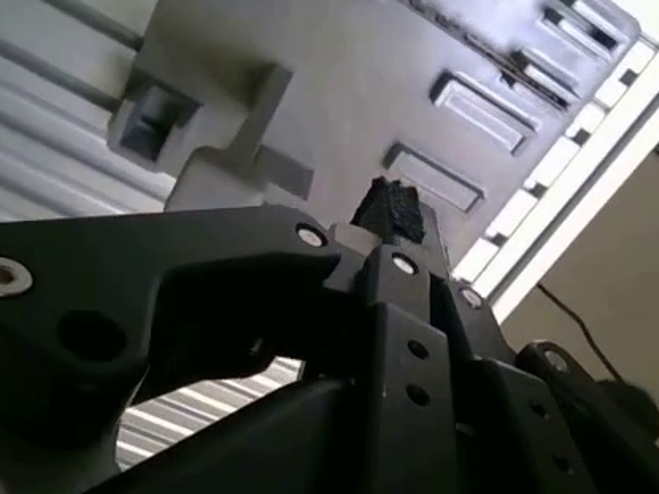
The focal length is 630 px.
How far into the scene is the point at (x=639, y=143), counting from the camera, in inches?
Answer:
Approximately 13.6 in.
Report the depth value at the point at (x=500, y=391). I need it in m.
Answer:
The point at (x=500, y=391) sits about 0.091 m away.
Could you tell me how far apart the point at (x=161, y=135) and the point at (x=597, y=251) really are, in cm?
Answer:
About 115.0 cm, straight-line.
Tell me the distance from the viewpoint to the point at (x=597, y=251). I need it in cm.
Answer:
Roughly 128.3 cm from the viewpoint.
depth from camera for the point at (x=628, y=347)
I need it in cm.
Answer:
It's roughly 141.6 cm from the lens.
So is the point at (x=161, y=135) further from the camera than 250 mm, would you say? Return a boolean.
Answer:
True
